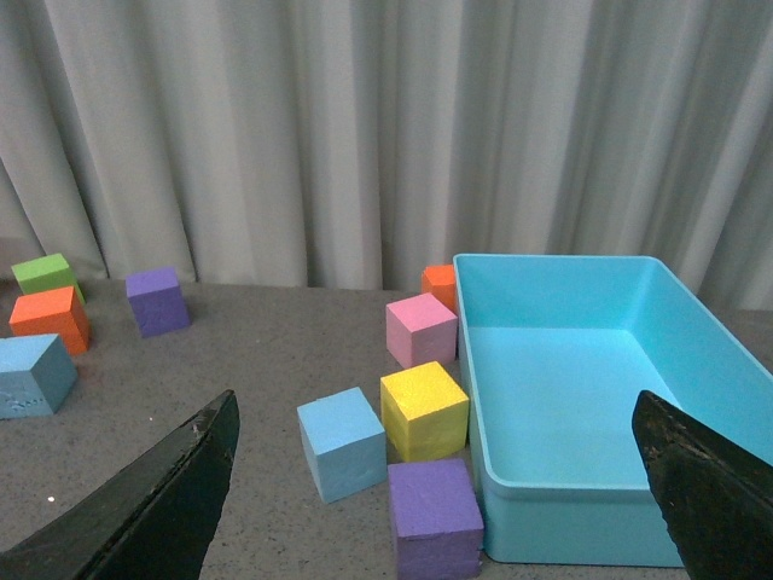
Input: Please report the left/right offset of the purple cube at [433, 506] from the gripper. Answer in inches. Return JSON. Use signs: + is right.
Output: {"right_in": 0.9}
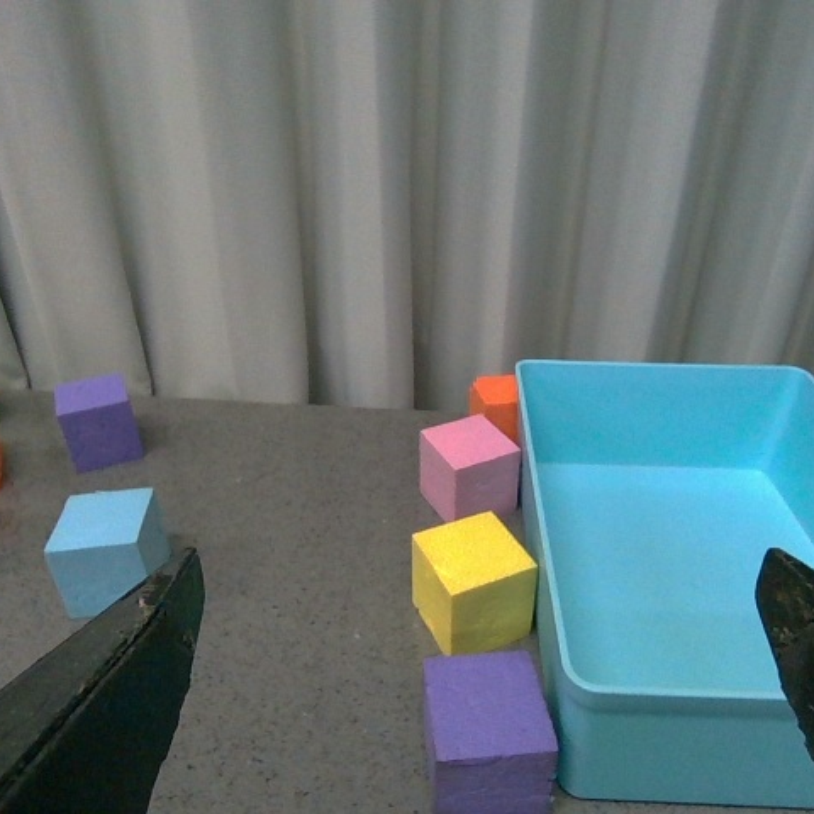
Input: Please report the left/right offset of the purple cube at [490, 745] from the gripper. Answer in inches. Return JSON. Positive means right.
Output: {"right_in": 1.1}
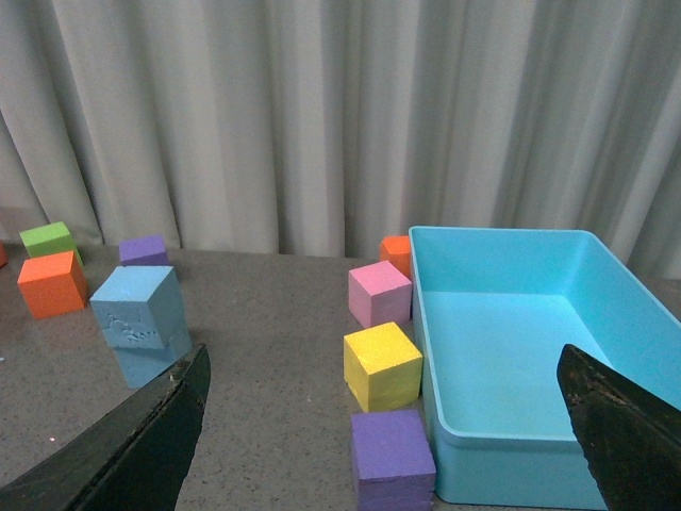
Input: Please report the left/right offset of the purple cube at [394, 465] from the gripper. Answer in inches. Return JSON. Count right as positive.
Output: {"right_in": 1.2}
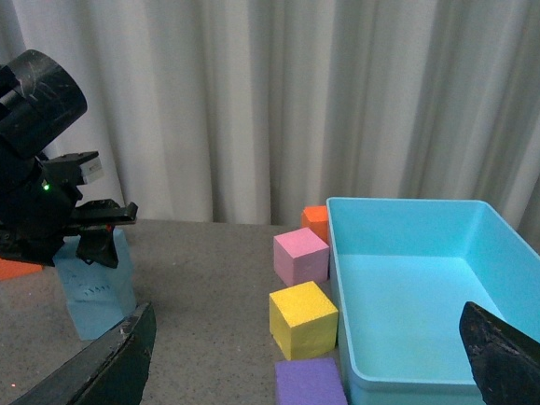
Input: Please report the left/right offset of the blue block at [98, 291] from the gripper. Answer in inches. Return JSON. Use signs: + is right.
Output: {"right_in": -7.8}
